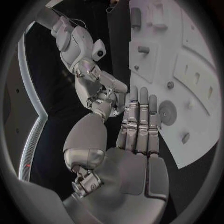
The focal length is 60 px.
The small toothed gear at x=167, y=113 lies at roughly 13.6 centimetres from the camera.
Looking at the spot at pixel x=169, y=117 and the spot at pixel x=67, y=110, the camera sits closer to the spot at pixel x=169, y=117.
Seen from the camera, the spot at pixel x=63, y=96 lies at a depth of 118.6 centimetres.
